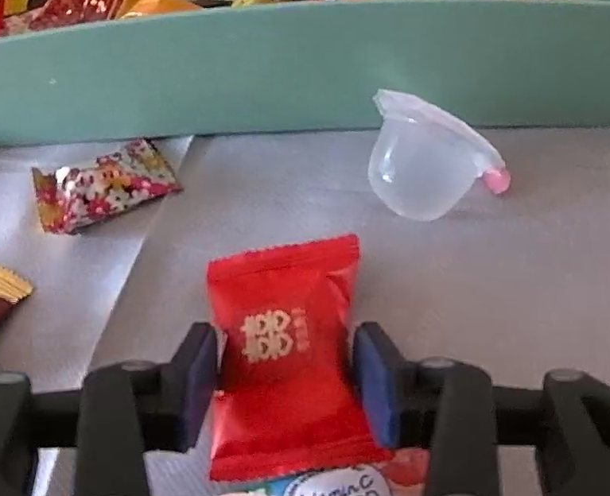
Work out how much farther the point at (355,148) lies from the camera than the point at (217,490) does. 67 mm
I want to know how far the point at (304,273) is from the camera. 152 mm
Tell me the distance between the camera and the point at (260,295). 149 mm
which one closer to camera, the point at (159,136) or the point at (267,339)? the point at (267,339)
Estimate depth: the point at (421,436). 94 mm
